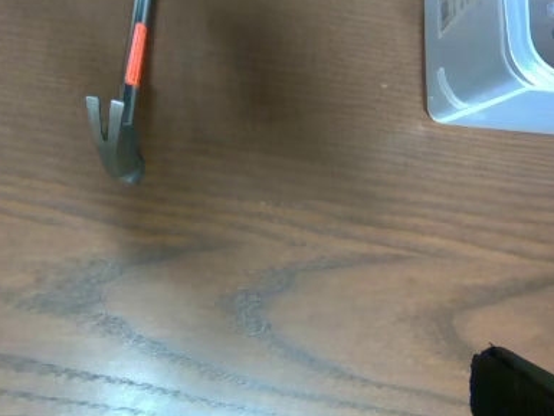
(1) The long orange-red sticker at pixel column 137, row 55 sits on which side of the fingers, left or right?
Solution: left
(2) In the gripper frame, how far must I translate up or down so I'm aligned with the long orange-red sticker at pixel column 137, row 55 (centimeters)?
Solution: up: 3.7cm
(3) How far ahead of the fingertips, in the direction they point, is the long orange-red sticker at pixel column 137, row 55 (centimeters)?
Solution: roughly 17.5cm
